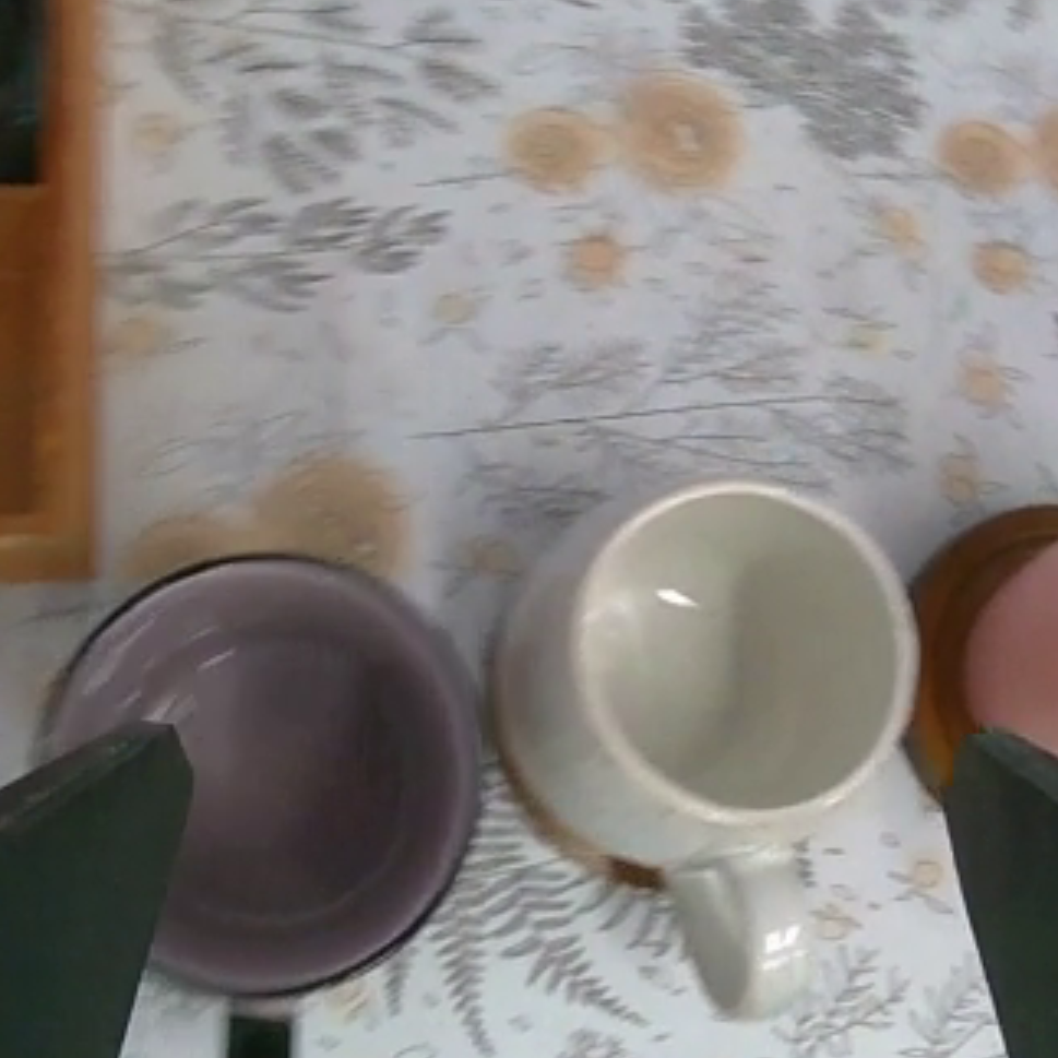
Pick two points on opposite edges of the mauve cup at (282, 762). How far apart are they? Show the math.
Real size ≈ 8.8 cm
Opposite edges: (182, 570), (384, 956)
Apparent size = sqrt((384 - 182)^2 + (956 - 570)^2) = 436 px
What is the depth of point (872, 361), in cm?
40.6
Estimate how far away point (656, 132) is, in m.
0.41
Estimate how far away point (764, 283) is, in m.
0.40
